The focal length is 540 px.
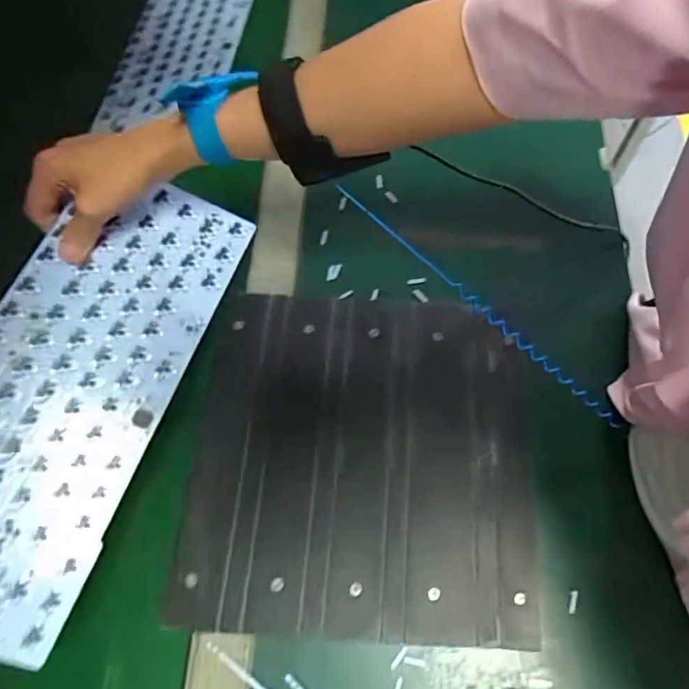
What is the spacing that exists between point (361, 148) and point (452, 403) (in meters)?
0.206

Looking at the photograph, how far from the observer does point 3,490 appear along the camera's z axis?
1.146ft

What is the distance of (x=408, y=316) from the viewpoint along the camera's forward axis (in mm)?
447

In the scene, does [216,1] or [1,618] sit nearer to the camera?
[1,618]

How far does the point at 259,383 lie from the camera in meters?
0.433

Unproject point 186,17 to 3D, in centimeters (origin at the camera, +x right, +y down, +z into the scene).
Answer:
(-18.3, -38.6, 63.8)

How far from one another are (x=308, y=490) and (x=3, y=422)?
0.199 m

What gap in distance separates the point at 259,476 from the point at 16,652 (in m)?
0.164

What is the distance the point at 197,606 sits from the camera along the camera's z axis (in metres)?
0.378

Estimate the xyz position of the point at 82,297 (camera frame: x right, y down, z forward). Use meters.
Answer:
(-0.176, -0.034, 0.386)

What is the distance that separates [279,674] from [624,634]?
9.17 inches

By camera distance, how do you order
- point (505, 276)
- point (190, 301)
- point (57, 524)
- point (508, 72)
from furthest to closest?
point (505, 276) → point (190, 301) → point (57, 524) → point (508, 72)

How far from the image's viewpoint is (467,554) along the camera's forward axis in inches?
15.14

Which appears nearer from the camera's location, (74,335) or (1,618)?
(1,618)

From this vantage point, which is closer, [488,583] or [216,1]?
[488,583]

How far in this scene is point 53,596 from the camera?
13.57 inches

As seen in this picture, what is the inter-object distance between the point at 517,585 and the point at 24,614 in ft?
0.998

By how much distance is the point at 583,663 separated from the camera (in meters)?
0.358

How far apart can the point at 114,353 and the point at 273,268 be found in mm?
163

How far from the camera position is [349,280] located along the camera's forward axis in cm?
48.0

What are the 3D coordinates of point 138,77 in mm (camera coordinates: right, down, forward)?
(-224, -294, 604)

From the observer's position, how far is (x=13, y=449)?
35.4 centimetres

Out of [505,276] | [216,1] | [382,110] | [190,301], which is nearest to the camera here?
[382,110]
